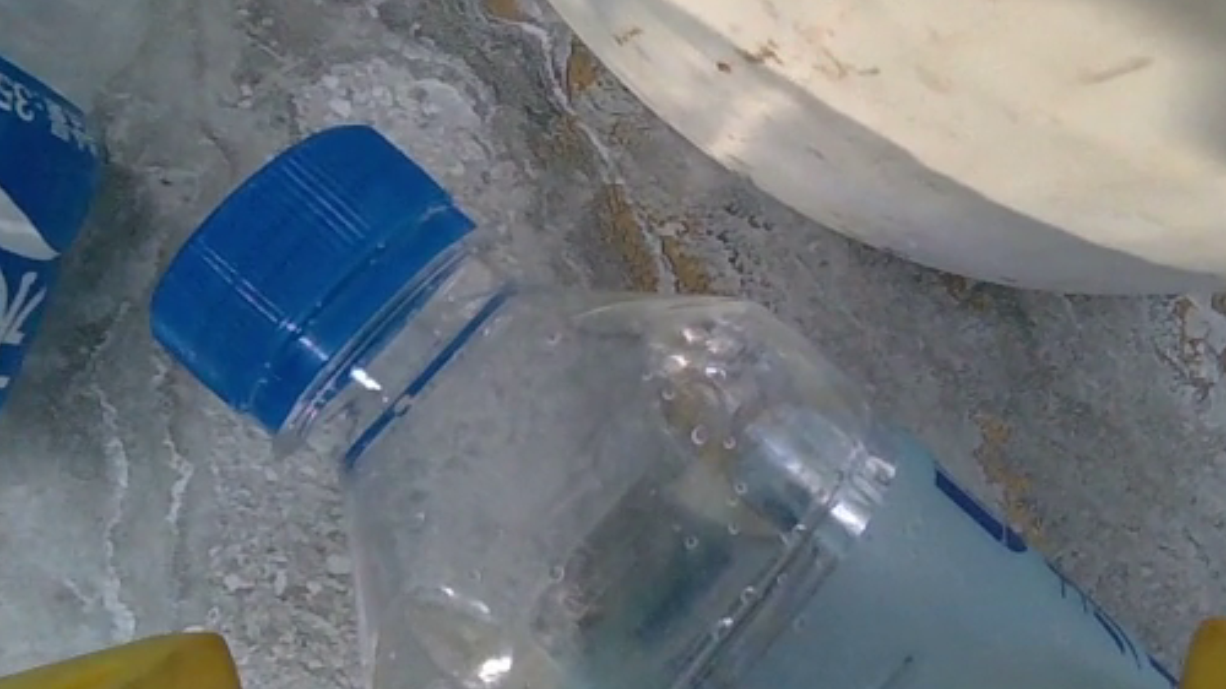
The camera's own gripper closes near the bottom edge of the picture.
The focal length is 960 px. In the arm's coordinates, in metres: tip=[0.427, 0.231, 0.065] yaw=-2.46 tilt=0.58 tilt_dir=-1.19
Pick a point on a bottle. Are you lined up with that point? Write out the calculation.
Bottle: at (702, 643)
Going straight down, the gripper lands at: (712, 674)
Error right in the image ~ -0.003 m
Error up in the image ~ 0.005 m
Image right, in the arm's axes = (cos(yaw), sin(yaw)) = (cos(-2.46), sin(-2.46)) = (-0.777, -0.630)
Image up, in the arm's axes = (-sin(yaw), cos(yaw)) = (0.630, -0.777)
Move = error right * image right + error up * image up = -0.003 * (-0.777, -0.630) + 0.005 * (0.630, -0.777) = (0.005, -0.002) m
Goal = tip + move = (0.427, 0.231) + (0.005, -0.002) = (0.432, 0.229) m
Distance to move = sqrt(0.005**2 + (-0.002)**2) = 0.005 m
Lined up (within 0.02 m)? 0.005 < 0.02, so yes
